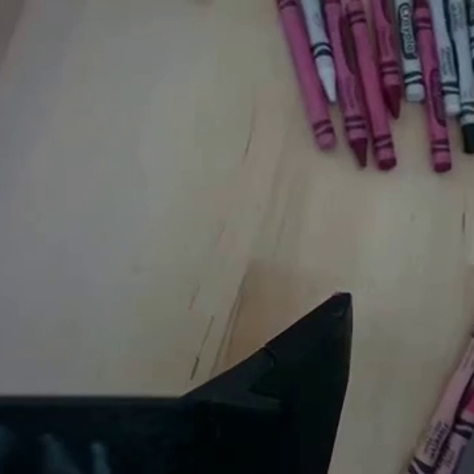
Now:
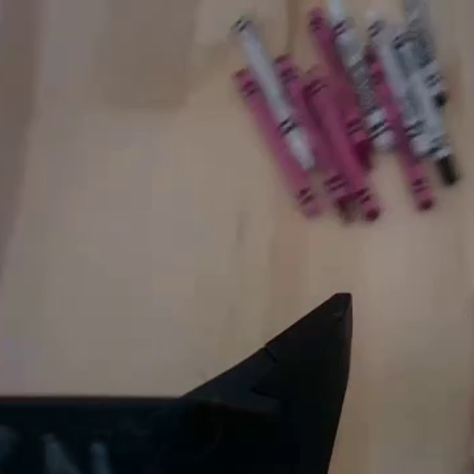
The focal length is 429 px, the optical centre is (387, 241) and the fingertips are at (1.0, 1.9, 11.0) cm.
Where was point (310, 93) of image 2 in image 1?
[351, 21]
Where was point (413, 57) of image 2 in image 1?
[462, 13]
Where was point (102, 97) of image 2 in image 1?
out of view
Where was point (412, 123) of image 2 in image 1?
[447, 80]
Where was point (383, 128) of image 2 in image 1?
[416, 78]
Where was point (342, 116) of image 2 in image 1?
[378, 55]
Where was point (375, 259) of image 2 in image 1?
[381, 215]
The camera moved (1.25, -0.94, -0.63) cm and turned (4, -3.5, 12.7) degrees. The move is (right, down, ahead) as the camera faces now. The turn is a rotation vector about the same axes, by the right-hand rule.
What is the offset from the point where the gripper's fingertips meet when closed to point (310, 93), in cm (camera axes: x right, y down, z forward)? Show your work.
Same point in image 1: (351, 21)
Lens distortion: small
With the camera's turn undone = (351, 21) rotated by (-4, 3.5, -12.7) degrees = (335, 68)
Shift in x = 335 - 310 = 25 px
Pixels from centre = 335 - 387 = -52 px
Depth = (focal length * move right - pixels from centre * move ahead) / shift = (429 * 1.25 - (-52) * (-0.63)) / 25 = (536.25 - 32.76) / 25 = 503.49 / 25 = 20.1 cm
Right of the camera = (x - centre x) * depth / focal length = (310 - 387) * 20.1 / 429 = -3.6 cm
Down from the camera = (y - centre y) * depth / focal length = (93 - 241) * 20.1 / 429 = -6.9 cm
Offset = (right, down, depth) - fingertips = (-3.6, -6.9, 20.1) - (1.0, 1.9, 11.0) = (-4.6, -8.8, 9.1) cm
Between the fingers? no
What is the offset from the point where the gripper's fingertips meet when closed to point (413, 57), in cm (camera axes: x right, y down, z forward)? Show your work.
Same point in image 1: (462, 13)
Lens distortion: small
With the camera's turn undone = (462, 13) rotated by (-4, 3.5, -12.7) degrees = (438, 35)
Shift in x = 438 - 413 = 25 px
Pixels from centre = 438 - 387 = 51 px
Depth = (focal length * move right - pixels from centre * move ahead) / shift = (429 * 1.25 - 51 * (-0.63)) / 25 = (536.25 - (-32.13)) / 25 = 568.38 / 25 = 22.7 cm
Right of the camera = (x - centre x) * depth / focal length = (413 - 387) * 22.7 / 429 = 1.4 cm
Down from the camera = (y - centre y) * depth / focal length = (57 - 241) * 22.7 / 429 = -9.7 cm
Offset = (right, down, depth) - fingertips = (1.4, -9.7, 22.7) - (1.0, 1.9, 11.0) = (0.4, -11.6, 11.7) cm
Between the fingers? no
